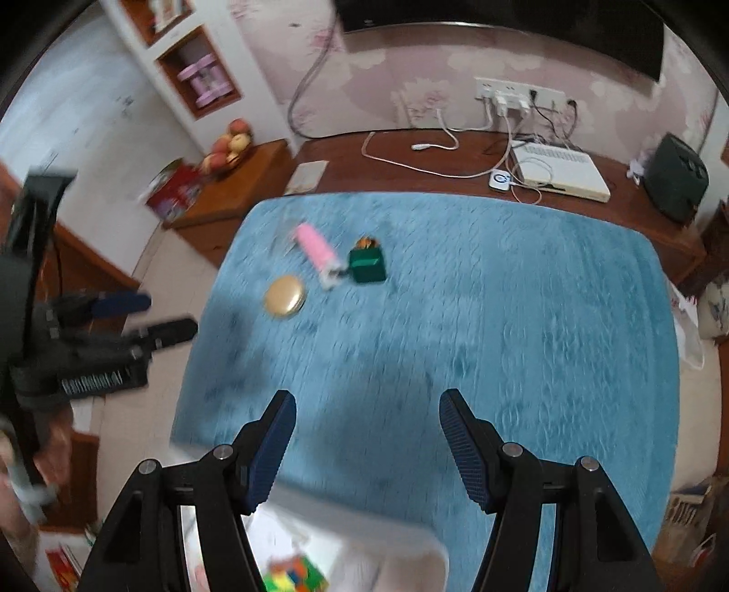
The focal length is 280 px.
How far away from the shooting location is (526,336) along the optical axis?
0.823 ft

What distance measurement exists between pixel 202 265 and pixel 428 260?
150.8 cm

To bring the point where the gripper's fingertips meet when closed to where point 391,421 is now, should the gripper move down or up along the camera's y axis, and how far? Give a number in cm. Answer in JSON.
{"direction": "down", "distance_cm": 5.8}

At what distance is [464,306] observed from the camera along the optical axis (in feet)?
0.915

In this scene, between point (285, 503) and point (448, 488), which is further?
point (285, 503)

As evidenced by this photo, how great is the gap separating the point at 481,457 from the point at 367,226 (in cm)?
32.2

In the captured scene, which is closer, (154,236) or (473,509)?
(473,509)

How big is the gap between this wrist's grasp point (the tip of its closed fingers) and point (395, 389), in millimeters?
140

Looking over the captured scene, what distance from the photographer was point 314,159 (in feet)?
3.098

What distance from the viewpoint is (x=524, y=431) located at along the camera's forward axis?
21.8 cm

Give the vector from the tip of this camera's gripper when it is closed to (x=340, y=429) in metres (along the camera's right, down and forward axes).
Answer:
(-0.029, 0.069, 0.132)

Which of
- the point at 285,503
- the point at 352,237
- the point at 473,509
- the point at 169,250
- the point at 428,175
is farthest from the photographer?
the point at 169,250

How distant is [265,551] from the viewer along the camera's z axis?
218 mm

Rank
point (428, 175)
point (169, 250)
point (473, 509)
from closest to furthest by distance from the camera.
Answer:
1. point (473, 509)
2. point (428, 175)
3. point (169, 250)

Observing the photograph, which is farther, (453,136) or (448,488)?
(453,136)

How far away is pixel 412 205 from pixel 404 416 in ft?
0.850

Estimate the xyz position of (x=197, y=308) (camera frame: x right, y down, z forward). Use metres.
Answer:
(-0.895, -0.071, 1.273)

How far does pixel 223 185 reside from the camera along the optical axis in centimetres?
83.7

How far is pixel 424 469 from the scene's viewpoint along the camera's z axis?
0.229 m

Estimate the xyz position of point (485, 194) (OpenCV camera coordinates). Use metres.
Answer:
(0.334, -0.363, 0.693)

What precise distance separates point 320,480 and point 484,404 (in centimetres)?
17.4

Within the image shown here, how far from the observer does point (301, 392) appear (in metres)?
0.284

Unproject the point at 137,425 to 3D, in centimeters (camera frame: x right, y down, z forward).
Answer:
(-129.1, 58.1, 109.4)

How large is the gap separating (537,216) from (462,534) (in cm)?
37.2

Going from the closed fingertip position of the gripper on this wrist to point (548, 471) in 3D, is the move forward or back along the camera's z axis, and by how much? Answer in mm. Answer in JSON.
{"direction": "back", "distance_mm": 65}

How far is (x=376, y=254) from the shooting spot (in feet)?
0.941

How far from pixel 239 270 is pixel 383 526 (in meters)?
0.370
